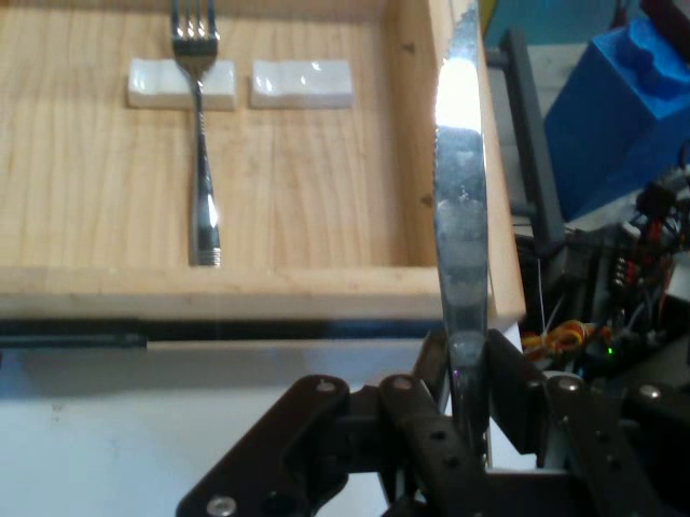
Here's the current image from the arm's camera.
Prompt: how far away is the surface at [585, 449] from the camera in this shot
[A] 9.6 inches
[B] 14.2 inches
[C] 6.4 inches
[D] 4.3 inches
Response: D

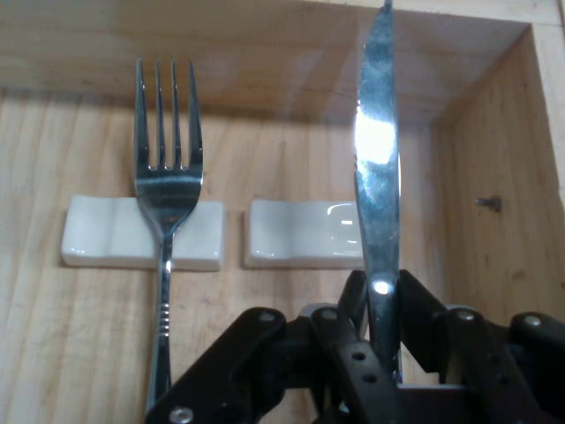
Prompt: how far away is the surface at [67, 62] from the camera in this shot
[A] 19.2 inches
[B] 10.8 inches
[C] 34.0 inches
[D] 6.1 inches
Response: B

